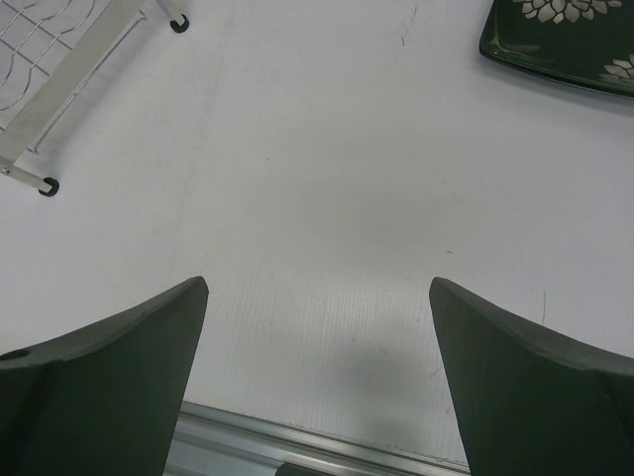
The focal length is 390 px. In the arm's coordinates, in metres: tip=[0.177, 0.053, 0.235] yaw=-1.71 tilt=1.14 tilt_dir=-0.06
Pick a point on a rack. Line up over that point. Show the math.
Rack: at (41, 103)
Going straight down, the gripper lands at: (357, 319)
Offset right in the image: about -0.328 m
Offset up in the image: about 0.229 m
Image right, in the arm's axes = (cos(yaw), sin(yaw)) = (cos(-1.71), sin(-1.71)) = (-0.139, -0.990)
Image up, in the arm's axes = (-sin(yaw), cos(yaw)) = (0.990, -0.139)
Move = offset right * image right + offset up * image up = -0.328 * (-0.139, -0.990) + 0.229 * (0.990, -0.139) = (0.272, 0.293) m
New position = tip + move = (0.177, 0.053) + (0.272, 0.293) = (0.449, 0.346) m
Length of the move = sqrt(0.272^2 + 0.293^2) = 0.400 m
Lined up already (within 0.02 m)? 0.400 >= 0.02, so no
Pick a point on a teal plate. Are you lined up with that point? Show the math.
Teal plate: at (571, 42)
Going straight down, the gripper lands at: (357, 319)
Offset right in the image: about 0.217 m
Offset up in the image: about 0.261 m
Image right, in the arm's axes = (cos(yaw), sin(yaw)) = (cos(-1.71), sin(-1.71)) = (-0.139, -0.990)
Image up, in the arm's axes = (-sin(yaw), cos(yaw)) = (0.990, -0.139)
Move = offset right * image right + offset up * image up = 0.217 * (-0.139, -0.990) + 0.261 * (0.990, -0.139) = (0.228, -0.251) m
New position = tip + move = (0.177, 0.053) + (0.228, -0.251) = (0.405, -0.198) m
Length of the move = sqrt(0.228^2 + (-0.251)^2) = 0.339 m
Lined up (within 0.02 m)? 0.339 >= 0.02, so no
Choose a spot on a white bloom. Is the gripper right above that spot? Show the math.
White bloom: at (615, 74)
Going straight down, the gripper lands at: (357, 319)
Offset right in the image: about 0.247 m
Offset up in the image: about 0.217 m
Image right, in the arm's axes = (cos(yaw), sin(yaw)) = (cos(-1.71), sin(-1.71)) = (-0.139, -0.990)
Image up, in the arm's axes = (-sin(yaw), cos(yaw)) = (0.990, -0.139)
Move = offset right * image right + offset up * image up = 0.247 * (-0.139, -0.990) + 0.217 * (0.990, -0.139) = (0.180, -0.275) m
New position = tip + move = (0.177, 0.053) + (0.180, -0.275) = (0.357, -0.222) m
Length of the move = sqrt(0.180^2 + (-0.275)^2) = 0.329 m
Lined up (within 0.02 m)? 0.329 >= 0.02, so no
